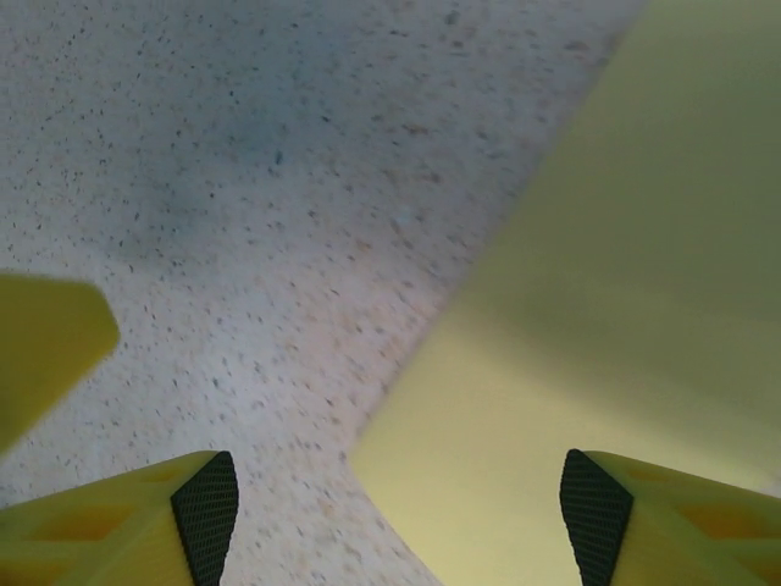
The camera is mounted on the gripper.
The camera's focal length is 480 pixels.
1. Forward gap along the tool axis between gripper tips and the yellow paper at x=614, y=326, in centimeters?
Roughly 5.6 cm.
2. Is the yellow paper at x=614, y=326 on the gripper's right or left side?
Right.
